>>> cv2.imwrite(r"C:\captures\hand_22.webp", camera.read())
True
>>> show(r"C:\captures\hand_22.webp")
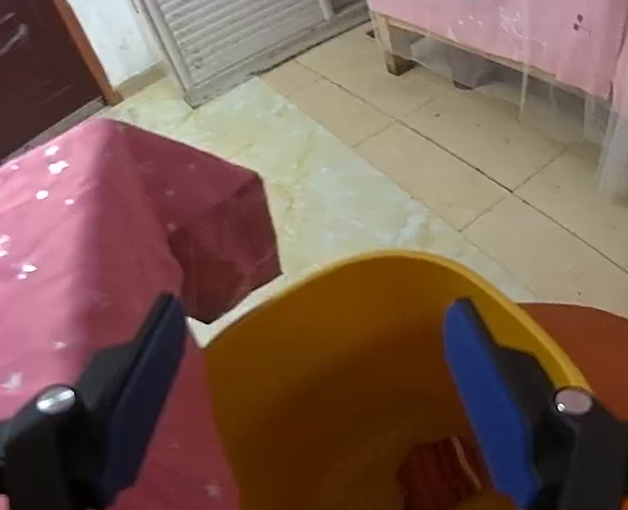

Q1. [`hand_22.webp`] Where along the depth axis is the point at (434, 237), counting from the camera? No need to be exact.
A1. 114cm

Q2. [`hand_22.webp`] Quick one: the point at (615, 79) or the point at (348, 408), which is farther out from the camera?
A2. The point at (615, 79)

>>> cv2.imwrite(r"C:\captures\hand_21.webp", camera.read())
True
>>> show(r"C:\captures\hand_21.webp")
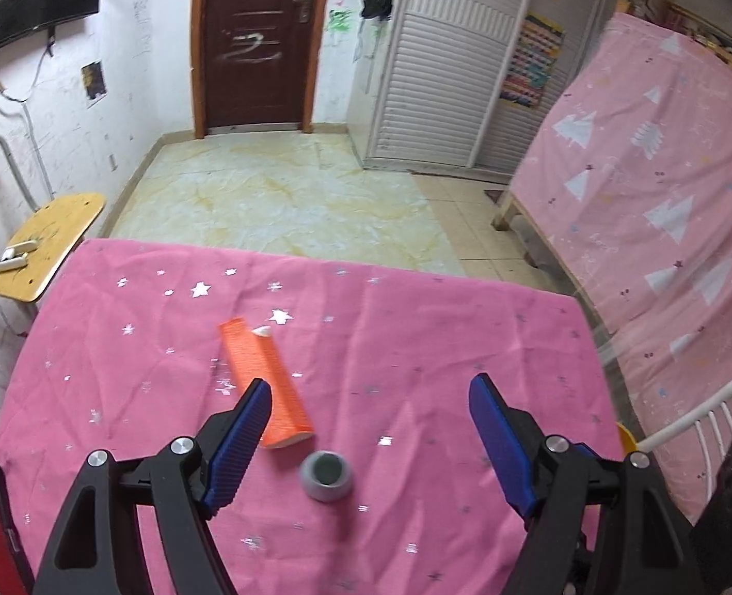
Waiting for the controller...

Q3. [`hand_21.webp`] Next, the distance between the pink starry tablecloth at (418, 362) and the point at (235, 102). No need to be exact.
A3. 238cm

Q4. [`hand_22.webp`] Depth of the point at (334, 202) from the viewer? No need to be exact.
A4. 133cm

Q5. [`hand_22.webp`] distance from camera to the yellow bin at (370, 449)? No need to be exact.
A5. 43cm

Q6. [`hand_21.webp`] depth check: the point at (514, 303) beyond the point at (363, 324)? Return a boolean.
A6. True

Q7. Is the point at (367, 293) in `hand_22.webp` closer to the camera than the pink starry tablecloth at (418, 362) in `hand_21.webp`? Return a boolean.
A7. False

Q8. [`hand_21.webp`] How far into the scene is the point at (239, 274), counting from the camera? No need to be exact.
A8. 26cm

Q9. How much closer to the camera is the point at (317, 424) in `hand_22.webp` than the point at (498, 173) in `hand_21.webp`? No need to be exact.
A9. 167cm

